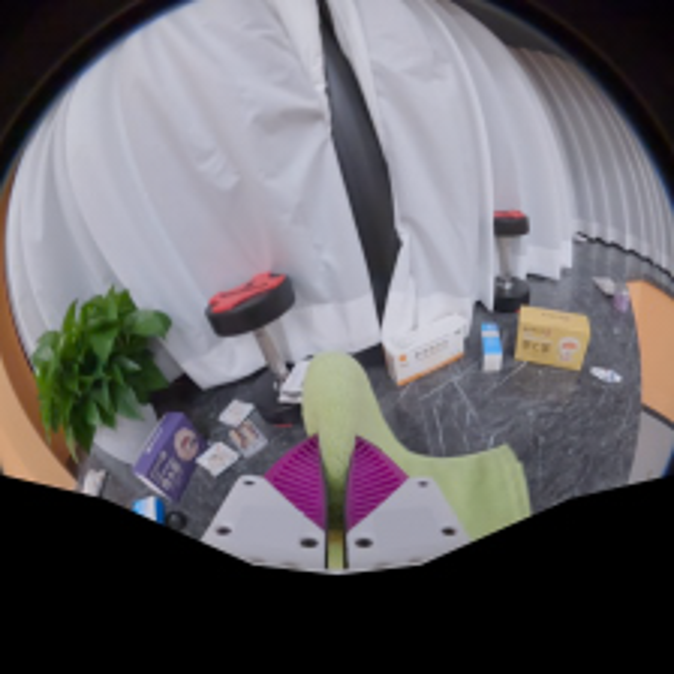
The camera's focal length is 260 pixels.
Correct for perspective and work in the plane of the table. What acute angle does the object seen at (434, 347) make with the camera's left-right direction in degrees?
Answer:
14
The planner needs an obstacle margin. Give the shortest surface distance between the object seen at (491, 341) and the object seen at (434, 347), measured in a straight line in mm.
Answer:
43
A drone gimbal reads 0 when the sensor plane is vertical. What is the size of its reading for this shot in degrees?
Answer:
30
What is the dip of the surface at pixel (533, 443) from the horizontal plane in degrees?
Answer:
0
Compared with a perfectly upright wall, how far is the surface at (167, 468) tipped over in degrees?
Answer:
3
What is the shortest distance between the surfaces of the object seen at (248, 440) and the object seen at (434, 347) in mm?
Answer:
276
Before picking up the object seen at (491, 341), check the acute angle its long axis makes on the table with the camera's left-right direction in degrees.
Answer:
60
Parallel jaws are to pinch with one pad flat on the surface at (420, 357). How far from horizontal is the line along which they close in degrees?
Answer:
3
